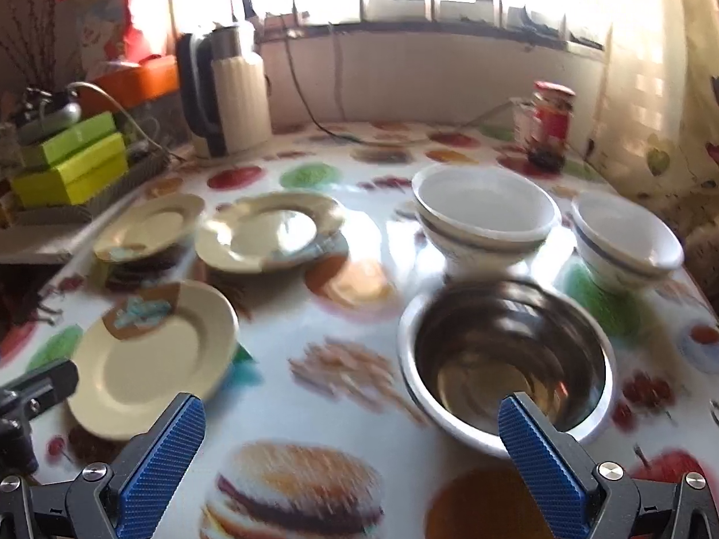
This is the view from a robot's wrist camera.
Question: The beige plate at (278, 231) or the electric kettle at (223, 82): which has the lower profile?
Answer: The beige plate is less tall.

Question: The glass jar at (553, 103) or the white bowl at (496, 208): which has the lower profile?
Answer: It's the white bowl.

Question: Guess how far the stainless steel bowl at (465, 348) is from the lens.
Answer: Looks like 21.0cm.

